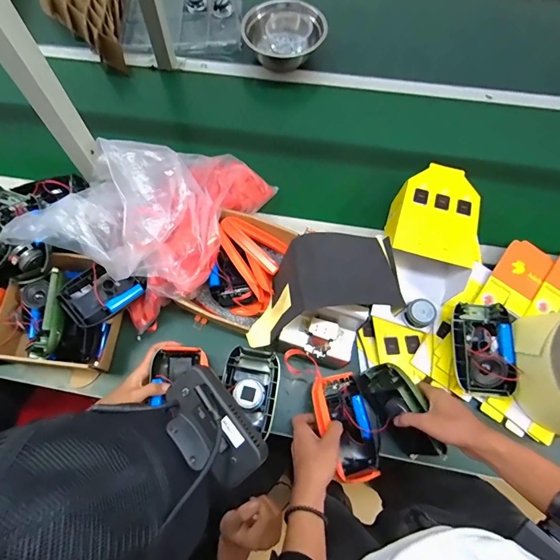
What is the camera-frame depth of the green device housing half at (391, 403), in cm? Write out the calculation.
Opposite edges: (375, 366), (431, 456)
True size parallel to the image plane: about 17.3 cm
Size in the image = sqrt((431 - 375)^2 + (456 - 366)^2) = 106 px
Focal length: about 360 px
Depth = focal length * true size / size in the image = 360 * 17.3 / 106 = 58.8 cm
